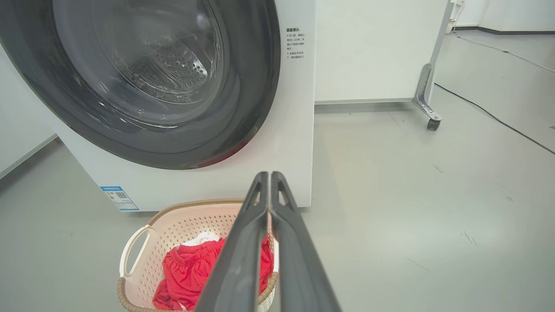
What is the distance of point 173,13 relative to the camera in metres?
0.357

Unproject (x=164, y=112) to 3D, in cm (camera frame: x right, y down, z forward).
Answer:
(-23.7, -12.9, 45.0)

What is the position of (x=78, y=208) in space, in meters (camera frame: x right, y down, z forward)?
(-0.748, 0.133, 0.783)

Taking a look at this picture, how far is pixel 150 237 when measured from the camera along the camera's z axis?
47.5 cm

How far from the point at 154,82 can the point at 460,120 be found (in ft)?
3.991

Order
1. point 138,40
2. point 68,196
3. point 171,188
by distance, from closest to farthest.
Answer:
point 138,40, point 171,188, point 68,196

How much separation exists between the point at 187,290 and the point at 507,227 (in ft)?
2.620

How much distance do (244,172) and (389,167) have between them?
0.536 m

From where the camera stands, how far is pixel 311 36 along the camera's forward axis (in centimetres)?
34.8

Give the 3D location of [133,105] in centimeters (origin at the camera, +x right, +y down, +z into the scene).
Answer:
(-30.6, -14.3, 45.1)

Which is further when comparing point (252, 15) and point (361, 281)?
point (361, 281)

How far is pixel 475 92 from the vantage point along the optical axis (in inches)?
46.63

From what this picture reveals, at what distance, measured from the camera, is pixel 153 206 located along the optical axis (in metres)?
0.637

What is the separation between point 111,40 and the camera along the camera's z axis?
39.1cm

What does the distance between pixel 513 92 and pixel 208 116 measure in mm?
1680

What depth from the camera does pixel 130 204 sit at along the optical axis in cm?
63.6

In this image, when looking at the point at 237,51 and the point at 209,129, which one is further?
the point at 209,129

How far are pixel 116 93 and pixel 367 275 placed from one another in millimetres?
674

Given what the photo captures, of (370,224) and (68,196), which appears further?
(68,196)

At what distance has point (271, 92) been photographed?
0.387 meters

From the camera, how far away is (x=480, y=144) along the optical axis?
2.671ft

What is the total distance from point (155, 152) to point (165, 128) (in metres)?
0.060

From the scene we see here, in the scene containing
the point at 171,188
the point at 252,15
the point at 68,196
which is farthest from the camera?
the point at 68,196
